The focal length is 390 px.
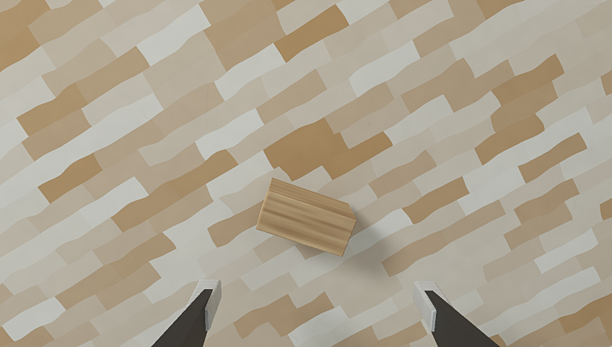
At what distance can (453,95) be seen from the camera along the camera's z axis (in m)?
0.207

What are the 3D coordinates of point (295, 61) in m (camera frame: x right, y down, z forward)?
(-0.005, -0.058, 0.201)

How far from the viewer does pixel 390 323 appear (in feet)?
0.767

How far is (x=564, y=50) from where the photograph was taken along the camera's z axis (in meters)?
0.204

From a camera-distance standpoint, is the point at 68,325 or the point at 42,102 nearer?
the point at 42,102

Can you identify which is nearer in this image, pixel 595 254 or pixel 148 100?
pixel 148 100

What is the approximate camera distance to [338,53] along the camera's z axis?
0.200m

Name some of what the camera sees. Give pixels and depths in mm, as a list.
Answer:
- block (307, 217): 187 mm

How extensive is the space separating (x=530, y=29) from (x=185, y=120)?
0.611 ft

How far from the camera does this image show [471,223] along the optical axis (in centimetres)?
22.2

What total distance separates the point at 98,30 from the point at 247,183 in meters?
0.107

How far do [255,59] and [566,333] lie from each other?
24.7 cm

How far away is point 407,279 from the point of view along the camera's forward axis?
0.228m

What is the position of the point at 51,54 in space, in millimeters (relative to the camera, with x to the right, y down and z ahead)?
(-128, -60, 196)

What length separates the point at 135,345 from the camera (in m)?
0.231

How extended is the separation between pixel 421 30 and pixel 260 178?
114mm

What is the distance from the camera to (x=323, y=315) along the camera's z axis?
231 mm

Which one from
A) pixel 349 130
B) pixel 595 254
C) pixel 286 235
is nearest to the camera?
pixel 286 235
